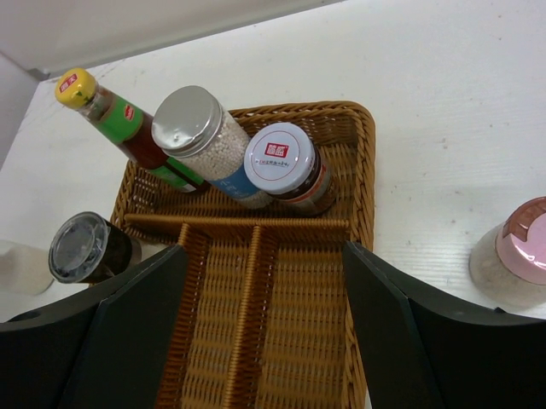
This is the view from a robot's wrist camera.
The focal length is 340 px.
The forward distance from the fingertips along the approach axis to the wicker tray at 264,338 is 3.0 centimetres.
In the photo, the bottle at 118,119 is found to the left of the gripper.
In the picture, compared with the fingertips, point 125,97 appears higher.
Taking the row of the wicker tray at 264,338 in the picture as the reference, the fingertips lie above it.
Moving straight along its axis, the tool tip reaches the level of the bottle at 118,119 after 16.9 centimetres.
